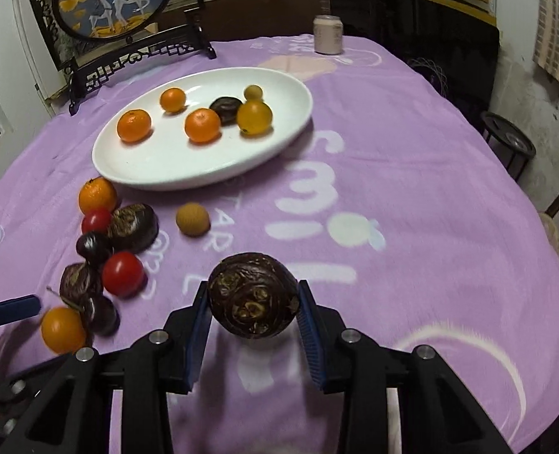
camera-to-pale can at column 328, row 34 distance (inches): 16.6
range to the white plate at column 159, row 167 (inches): 9.2
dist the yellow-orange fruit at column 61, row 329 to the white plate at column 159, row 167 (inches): 7.0
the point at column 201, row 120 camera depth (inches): 9.2
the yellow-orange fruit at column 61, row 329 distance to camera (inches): 4.4
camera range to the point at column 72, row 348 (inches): 4.5
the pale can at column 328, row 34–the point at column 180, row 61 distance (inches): 14.8
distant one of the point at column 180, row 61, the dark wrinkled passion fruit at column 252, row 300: point at column 180, row 61
